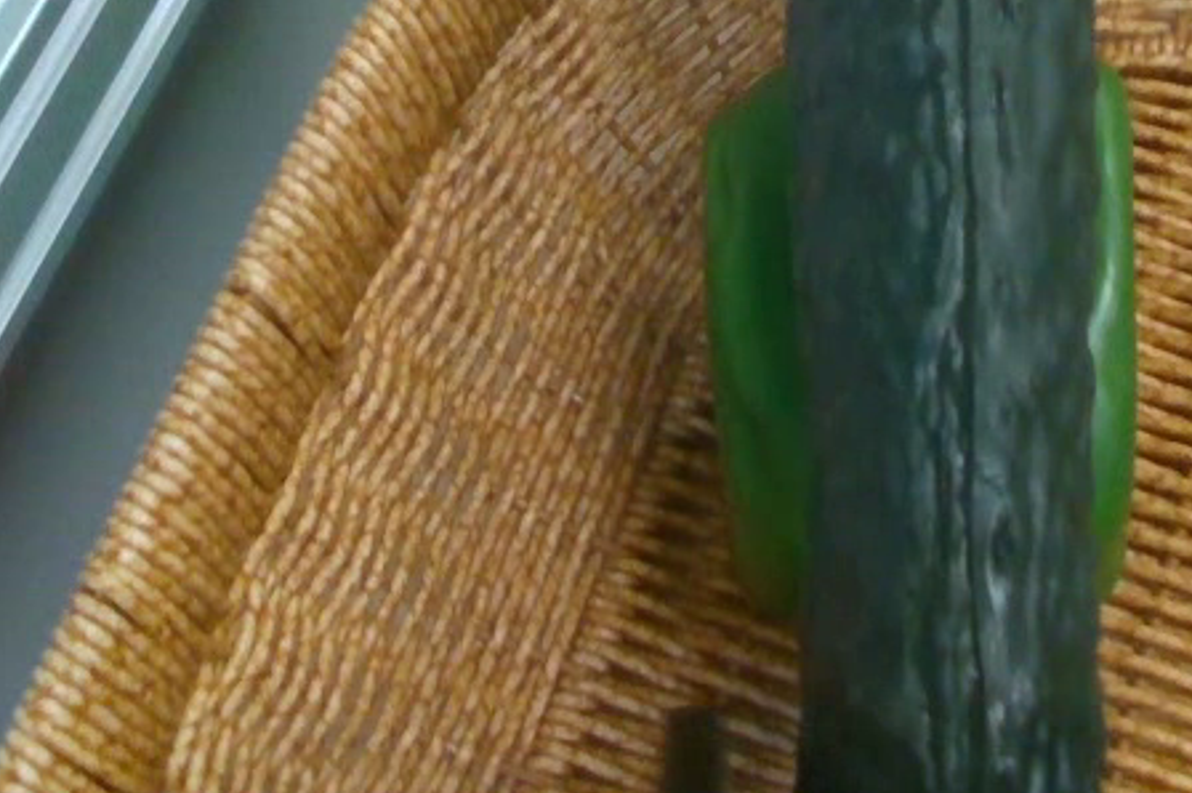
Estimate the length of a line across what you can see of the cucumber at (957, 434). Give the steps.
True span ≈ 3.1 cm
Edges: (811, 435), (1088, 434)
Span in the image = √((1088 - 811)² + (435 - 434)²) = 277 px
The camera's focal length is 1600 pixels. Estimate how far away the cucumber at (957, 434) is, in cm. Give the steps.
Distance from the camera = focal length · true span / span in the image = 1600 · 3.1 / 277 = 17.9 cm
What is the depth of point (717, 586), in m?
0.267
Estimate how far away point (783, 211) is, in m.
0.221
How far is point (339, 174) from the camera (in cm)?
23.4
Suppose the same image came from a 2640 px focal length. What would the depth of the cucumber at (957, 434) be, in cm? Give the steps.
Distance from the camera = focal length · true span / span in the image = 2640 · 3.1 / 277 = 29.5 cm
